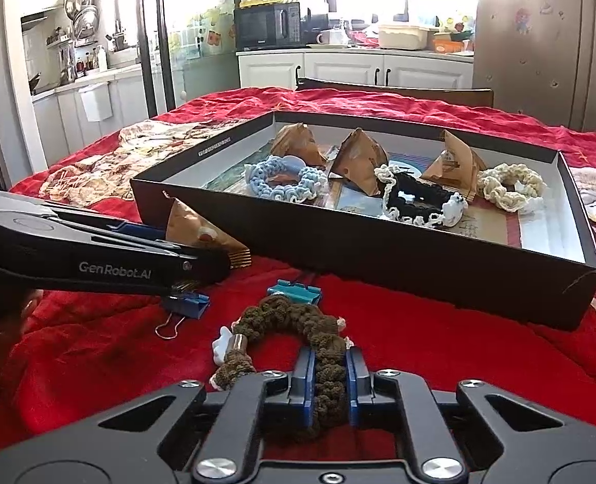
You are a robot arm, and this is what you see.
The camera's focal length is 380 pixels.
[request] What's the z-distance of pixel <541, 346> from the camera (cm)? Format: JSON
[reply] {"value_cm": 16}
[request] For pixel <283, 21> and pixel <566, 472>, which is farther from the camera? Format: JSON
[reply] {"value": "pixel <283, 21>"}
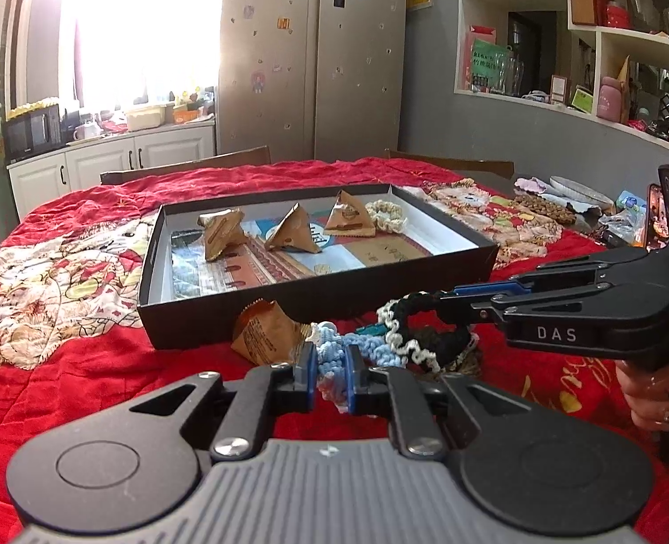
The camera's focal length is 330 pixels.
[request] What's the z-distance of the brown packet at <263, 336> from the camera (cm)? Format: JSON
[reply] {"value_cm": 20}
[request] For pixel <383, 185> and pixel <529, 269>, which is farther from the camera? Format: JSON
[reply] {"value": "pixel <383, 185>"}
